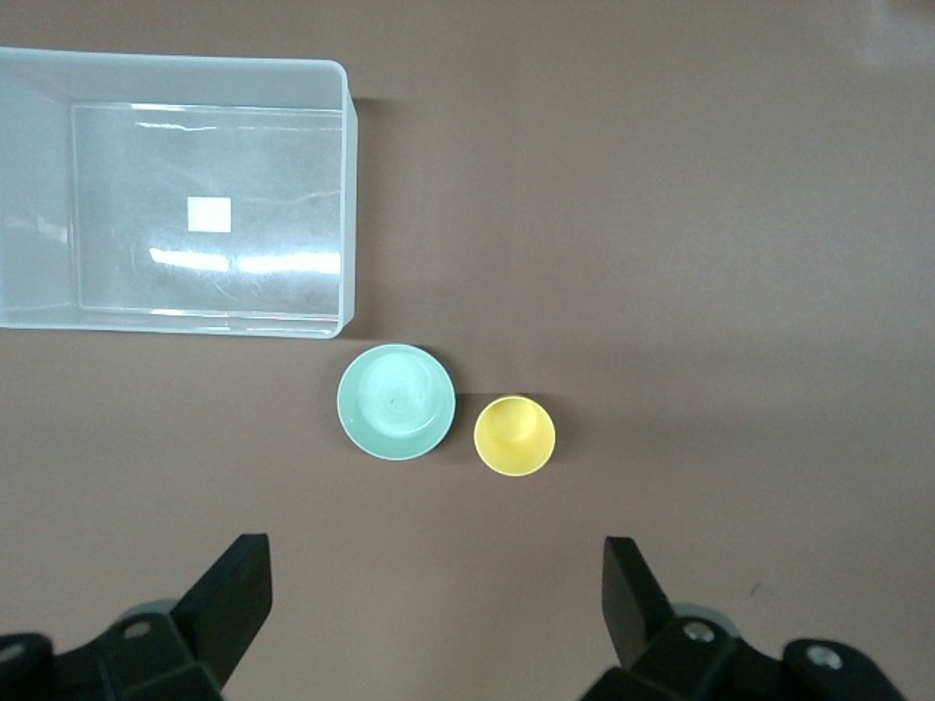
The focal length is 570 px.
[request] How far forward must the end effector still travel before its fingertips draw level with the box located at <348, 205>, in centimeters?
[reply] 39.0 cm
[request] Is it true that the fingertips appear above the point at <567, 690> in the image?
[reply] yes
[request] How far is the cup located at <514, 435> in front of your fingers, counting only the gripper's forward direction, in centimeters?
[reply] 43.3 cm
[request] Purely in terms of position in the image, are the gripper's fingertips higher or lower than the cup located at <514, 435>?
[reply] lower
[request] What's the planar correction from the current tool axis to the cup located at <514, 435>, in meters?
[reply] right 0.055 m; down 0.060 m
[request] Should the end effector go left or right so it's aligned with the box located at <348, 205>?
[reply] left
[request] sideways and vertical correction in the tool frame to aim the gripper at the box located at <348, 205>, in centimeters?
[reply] left 10.8 cm; up 17.3 cm
